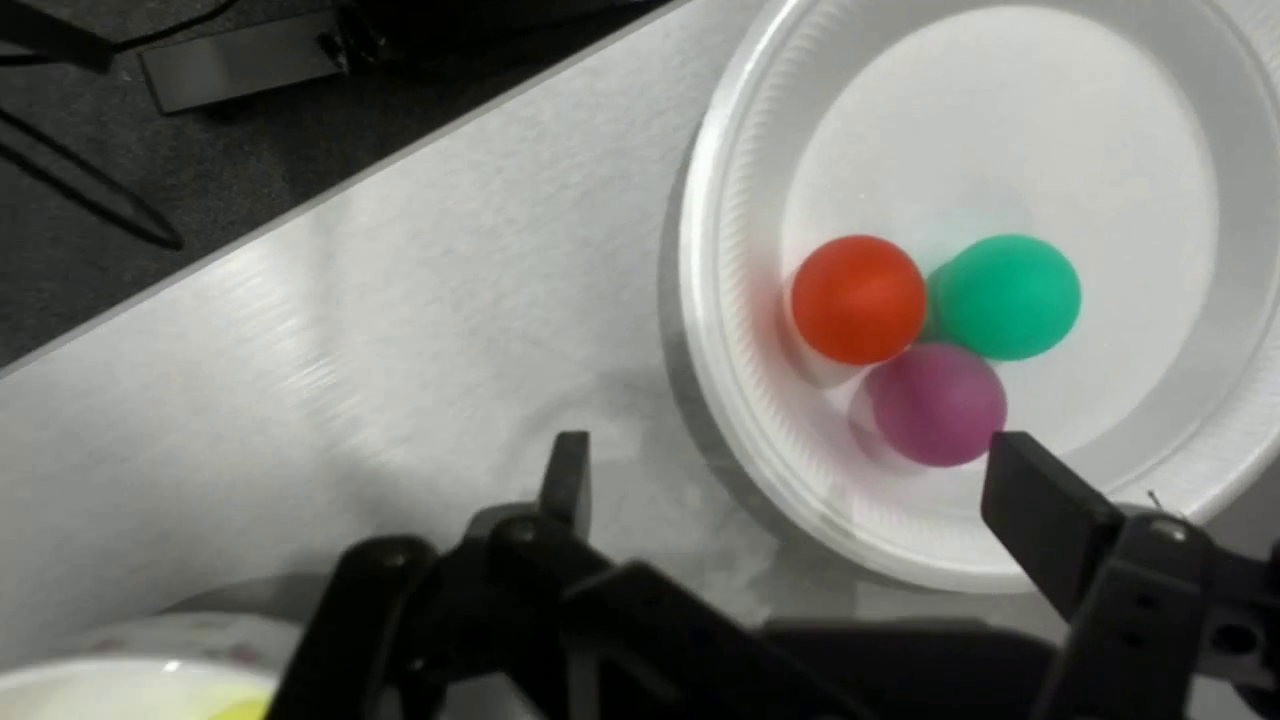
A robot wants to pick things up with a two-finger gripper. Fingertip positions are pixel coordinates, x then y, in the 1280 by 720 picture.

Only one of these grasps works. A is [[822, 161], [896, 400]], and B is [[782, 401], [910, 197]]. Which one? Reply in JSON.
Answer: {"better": "B", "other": "blocked"}

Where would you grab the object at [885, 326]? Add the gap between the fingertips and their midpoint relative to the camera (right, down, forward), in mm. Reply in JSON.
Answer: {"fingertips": [[755, 394], [918, 193]], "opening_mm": 80, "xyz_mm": [61, -21, 231]}

